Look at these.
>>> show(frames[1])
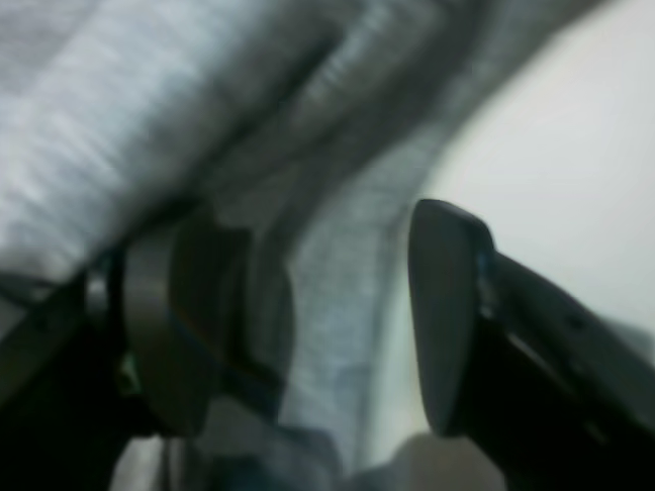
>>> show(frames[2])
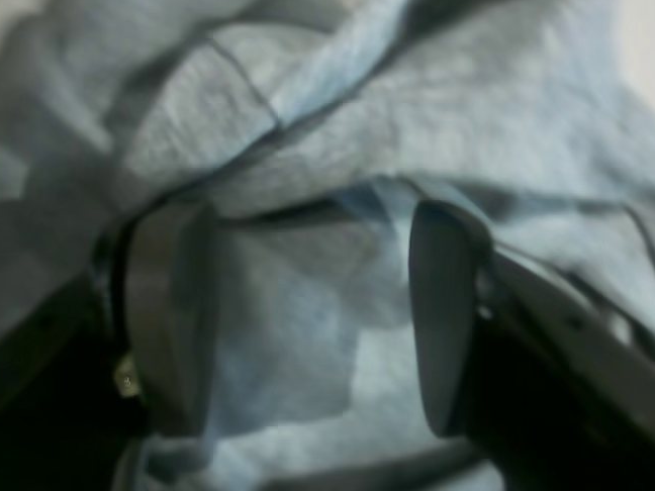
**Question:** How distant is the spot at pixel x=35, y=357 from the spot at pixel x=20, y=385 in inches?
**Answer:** 0.2

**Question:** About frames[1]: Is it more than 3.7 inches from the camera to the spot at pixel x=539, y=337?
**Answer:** No

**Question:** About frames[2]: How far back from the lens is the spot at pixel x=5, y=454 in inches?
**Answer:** 2.4

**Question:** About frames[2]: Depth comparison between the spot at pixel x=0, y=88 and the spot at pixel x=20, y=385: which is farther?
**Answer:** spot at pixel x=0, y=88

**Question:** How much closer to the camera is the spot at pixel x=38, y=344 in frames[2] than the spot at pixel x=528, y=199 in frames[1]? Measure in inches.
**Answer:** 1.2

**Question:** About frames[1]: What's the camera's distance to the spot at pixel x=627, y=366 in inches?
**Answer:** 2.6

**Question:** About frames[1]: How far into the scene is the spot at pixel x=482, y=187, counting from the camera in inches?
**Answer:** 4.2

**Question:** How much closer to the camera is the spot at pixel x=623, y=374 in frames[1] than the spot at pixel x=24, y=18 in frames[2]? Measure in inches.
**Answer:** 2.1

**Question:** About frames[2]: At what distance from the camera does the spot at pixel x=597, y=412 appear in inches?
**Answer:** 2.3

